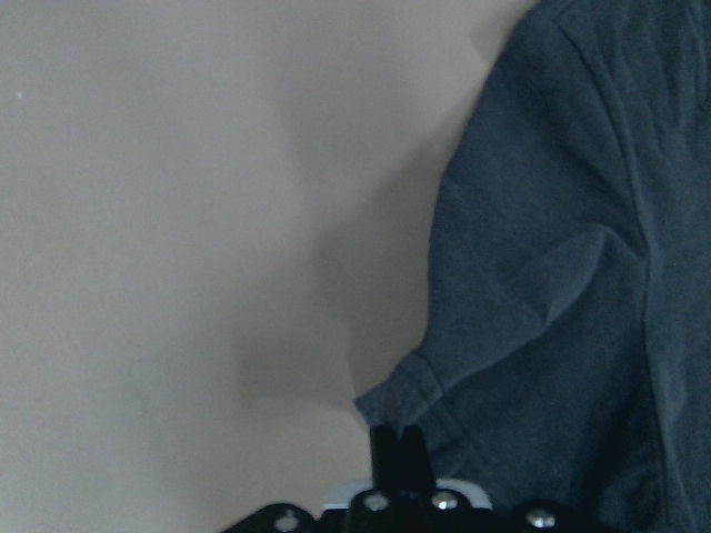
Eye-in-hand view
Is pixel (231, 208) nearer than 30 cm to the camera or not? yes
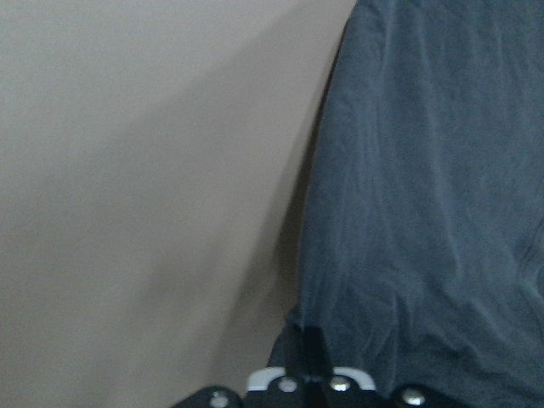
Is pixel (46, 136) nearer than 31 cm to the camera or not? yes
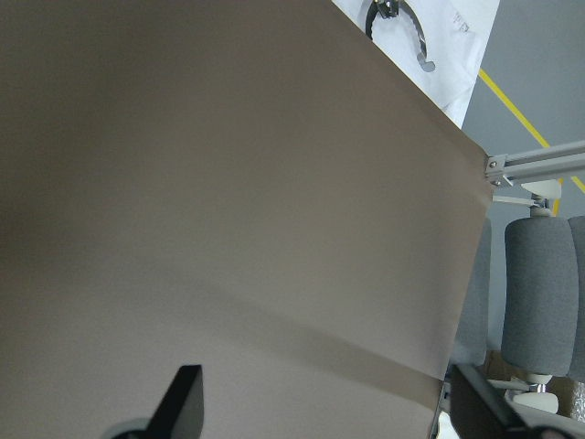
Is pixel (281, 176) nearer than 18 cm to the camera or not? no
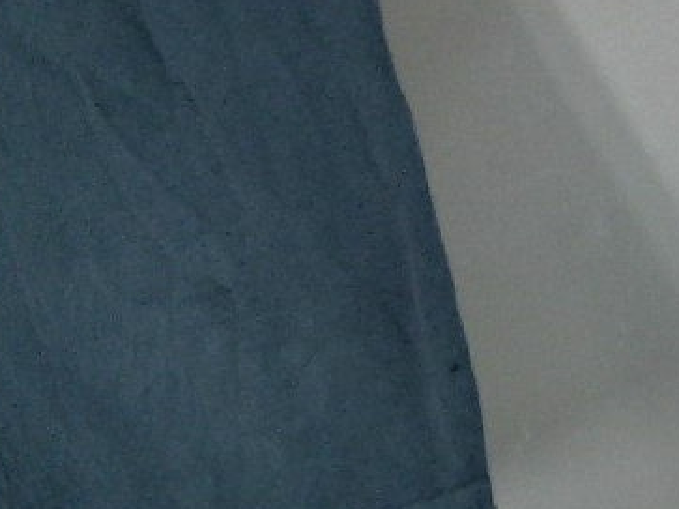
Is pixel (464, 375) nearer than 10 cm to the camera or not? no
